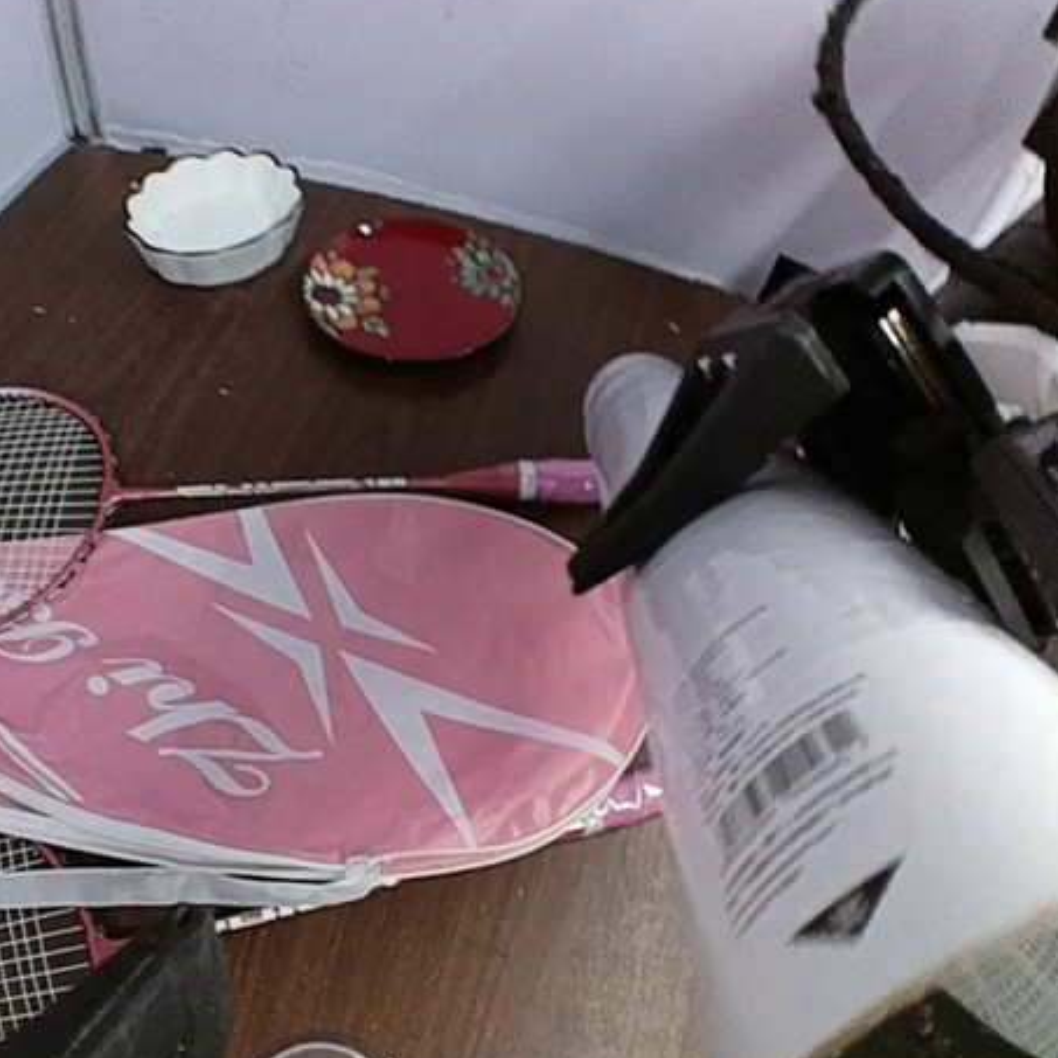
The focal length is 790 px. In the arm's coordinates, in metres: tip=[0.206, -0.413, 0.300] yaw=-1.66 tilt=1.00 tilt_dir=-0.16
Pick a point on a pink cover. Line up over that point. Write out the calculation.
Pink cover: pixel (197, 669)
Spot straight below the gripper: (437, 987)
Offset right in the picture ≈ -0.131 m
Offset up in the picture ≈ 0.150 m
Picture right, in the arm's axes = (cos(yaw), sin(yaw)) = (cos(-1.66), sin(-1.66)) = (-0.089, -0.996)
Picture up, in the arm's axes = (-sin(yaw), cos(yaw)) = (0.996, -0.089)
Move = offset right · picture right + offset up · picture up = -0.131 · (-0.089, -0.996) + 0.150 · (0.996, -0.089) = (0.161, 0.117) m
Target = tip + move = (0.206, -0.413) + (0.161, 0.117) = (0.367, -0.296) m
Length of the move = √(0.161² + 0.117²) = 0.199 m
Lined up before the move (within 0.02 m)? 0.199 ≥ 0.02, so no
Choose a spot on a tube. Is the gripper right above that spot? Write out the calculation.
Tube: pixel (827, 739)
Spot straight below the gripper: (437, 987)
Offset right in the picture ≈ 0.034 m
Offset up in the picture ≈ 0.021 m
Picture right, in the arm's axes = (cos(yaw), sin(yaw)) = (cos(-1.66), sin(-1.66)) = (-0.089, -0.996)
Picture up, in the arm's axes = (-sin(yaw), cos(yaw)) = (0.996, -0.089)
Move = offset right · picture right + offset up · picture up = 0.034 · (-0.089, -0.996) + 0.021 · (0.996, -0.089) = (0.018, -0.036) m
Target = tip + move = (0.206, -0.413) + (0.018, -0.036) = (0.224, -0.449) m
Length of the move = √(0.018² + (-0.036)²) = 0.040 m
Lined up (within 0.02 m)? 0.040 ≥ 0.02, so no
